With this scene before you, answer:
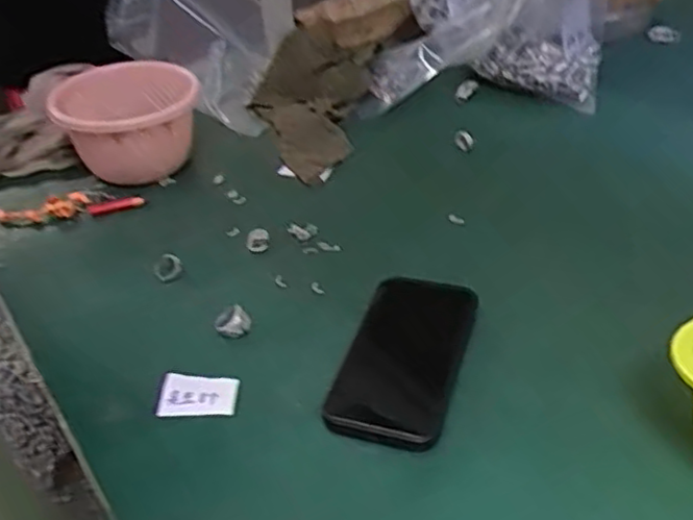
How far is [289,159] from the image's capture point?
745 millimetres

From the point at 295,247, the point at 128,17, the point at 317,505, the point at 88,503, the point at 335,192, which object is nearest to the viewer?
the point at 317,505

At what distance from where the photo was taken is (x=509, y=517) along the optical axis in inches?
18.70

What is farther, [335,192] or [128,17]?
[128,17]

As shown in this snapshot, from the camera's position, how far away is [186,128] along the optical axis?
706 mm

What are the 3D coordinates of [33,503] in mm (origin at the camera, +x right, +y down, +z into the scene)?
(-482, 376, 1124)

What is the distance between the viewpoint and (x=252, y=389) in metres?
0.522

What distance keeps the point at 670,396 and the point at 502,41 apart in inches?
19.04

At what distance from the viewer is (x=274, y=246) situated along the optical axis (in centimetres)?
64.3

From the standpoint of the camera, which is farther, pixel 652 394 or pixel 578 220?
pixel 578 220

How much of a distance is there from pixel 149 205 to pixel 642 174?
517 millimetres

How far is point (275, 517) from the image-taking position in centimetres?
48.1

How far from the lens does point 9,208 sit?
69.6 centimetres

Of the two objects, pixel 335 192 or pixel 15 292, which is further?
pixel 335 192

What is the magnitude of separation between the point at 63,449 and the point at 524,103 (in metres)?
0.787

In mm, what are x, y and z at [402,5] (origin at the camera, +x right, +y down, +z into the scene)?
(76, -343, 983)

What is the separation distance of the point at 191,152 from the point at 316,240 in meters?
0.174

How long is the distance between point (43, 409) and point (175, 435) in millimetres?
616

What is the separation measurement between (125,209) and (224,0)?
0.875 ft

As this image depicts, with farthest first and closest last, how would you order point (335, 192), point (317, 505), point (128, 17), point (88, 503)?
point (88, 503), point (128, 17), point (335, 192), point (317, 505)

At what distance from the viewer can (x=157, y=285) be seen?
2.041 ft

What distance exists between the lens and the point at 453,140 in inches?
29.86

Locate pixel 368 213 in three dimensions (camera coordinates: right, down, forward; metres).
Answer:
(0.021, -0.046, 0.716)
